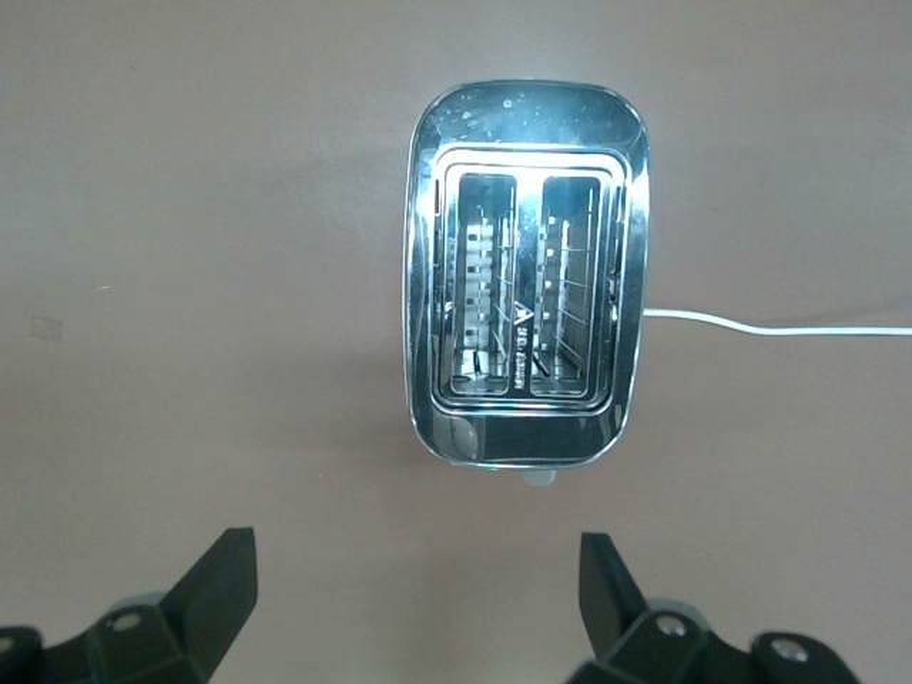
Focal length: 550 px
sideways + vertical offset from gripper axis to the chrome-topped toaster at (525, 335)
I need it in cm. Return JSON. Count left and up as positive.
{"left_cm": -6, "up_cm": 4}

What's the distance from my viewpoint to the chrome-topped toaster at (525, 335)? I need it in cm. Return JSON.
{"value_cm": 36}

